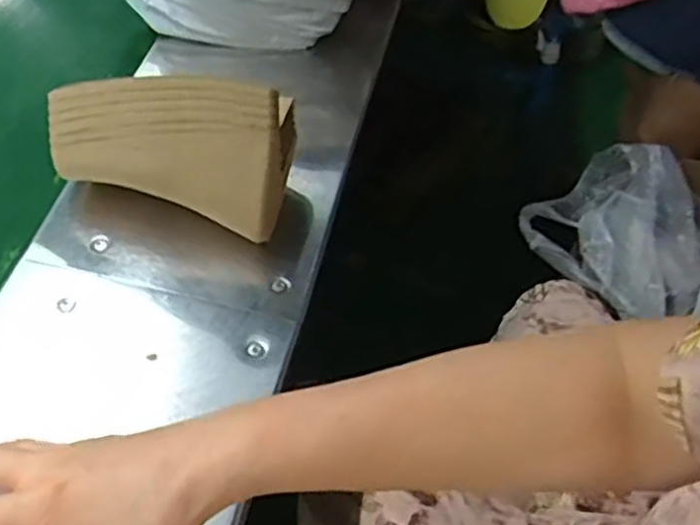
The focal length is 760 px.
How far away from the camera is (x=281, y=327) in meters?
0.58

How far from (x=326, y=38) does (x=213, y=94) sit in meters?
0.25

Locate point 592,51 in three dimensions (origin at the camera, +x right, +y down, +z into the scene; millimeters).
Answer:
(394, -344, 1268)

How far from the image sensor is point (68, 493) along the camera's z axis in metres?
0.33

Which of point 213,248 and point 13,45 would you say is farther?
point 13,45

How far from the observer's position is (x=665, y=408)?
347 mm

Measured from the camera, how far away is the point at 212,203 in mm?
599

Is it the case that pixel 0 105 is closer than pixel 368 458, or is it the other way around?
pixel 368 458

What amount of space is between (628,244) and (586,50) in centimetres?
41.5

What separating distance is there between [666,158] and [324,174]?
1.511 ft

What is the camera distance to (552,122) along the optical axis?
1428 millimetres

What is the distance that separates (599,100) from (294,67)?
0.73 meters

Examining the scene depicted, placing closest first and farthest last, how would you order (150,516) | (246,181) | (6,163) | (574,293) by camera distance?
1. (150,516)
2. (246,181)
3. (6,163)
4. (574,293)

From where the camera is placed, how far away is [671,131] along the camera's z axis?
1259 mm

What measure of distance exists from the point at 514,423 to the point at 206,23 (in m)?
0.55

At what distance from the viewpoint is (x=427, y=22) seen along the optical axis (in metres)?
1.42

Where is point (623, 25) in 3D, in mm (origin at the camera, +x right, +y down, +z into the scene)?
(380, -332, 1087)

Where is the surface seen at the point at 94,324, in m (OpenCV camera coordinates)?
(-0.195, 0.048, 0.567)

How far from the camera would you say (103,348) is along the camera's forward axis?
562mm

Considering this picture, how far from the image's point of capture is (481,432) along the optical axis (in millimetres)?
366

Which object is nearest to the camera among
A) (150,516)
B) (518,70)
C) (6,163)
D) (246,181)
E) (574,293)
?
(150,516)

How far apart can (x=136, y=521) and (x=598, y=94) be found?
3.953ft

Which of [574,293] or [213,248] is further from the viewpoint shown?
[574,293]
